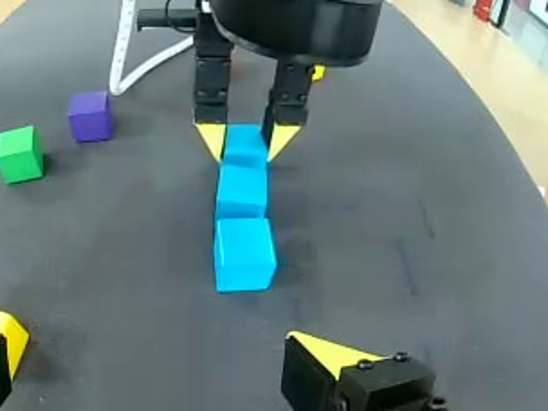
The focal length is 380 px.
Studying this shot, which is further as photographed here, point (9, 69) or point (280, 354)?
point (9, 69)

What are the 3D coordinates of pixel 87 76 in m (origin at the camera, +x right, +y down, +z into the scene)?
(-0.184, -0.135, 0.341)

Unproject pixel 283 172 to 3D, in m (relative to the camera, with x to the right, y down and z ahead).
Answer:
(0.008, -0.025, 0.287)

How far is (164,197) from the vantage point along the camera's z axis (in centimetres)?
25.3

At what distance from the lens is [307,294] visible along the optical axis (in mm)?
223

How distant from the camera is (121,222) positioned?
232 mm

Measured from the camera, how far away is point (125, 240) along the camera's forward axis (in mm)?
224

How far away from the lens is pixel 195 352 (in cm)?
18.8

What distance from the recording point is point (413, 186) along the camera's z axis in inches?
11.89

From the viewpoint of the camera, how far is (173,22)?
0.591 ft

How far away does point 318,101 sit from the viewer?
359 mm

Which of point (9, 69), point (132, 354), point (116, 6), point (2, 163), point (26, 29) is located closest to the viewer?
point (132, 354)

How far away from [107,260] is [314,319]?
0.421ft

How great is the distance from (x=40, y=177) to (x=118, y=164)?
0.061 m

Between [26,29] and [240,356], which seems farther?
[26,29]

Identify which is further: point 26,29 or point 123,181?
point 26,29

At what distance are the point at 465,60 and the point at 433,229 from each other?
2.966 m

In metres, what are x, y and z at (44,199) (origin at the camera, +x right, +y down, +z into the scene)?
(-0.160, -0.005, 0.233)

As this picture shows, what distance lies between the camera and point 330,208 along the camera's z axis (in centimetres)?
27.1

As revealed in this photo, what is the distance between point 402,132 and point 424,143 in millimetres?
24

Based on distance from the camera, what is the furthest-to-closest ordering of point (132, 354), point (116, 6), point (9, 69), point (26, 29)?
point (116, 6) → point (26, 29) → point (9, 69) → point (132, 354)

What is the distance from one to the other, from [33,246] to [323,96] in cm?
29.1

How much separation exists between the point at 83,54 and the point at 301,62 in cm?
35.0
